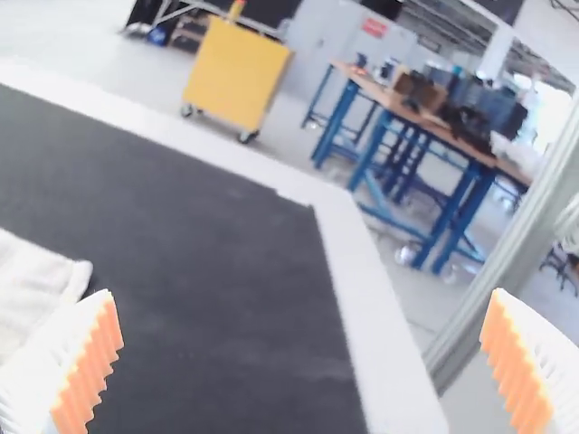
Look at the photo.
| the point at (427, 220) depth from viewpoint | 3.49 m |
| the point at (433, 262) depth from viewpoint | 3.02 m |
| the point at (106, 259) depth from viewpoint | 0.50 m |
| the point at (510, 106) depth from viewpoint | 2.62 m |
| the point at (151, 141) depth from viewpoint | 0.90 m |
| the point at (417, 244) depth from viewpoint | 3.14 m |
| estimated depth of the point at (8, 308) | 0.35 m |
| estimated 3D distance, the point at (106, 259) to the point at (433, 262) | 2.74 m |
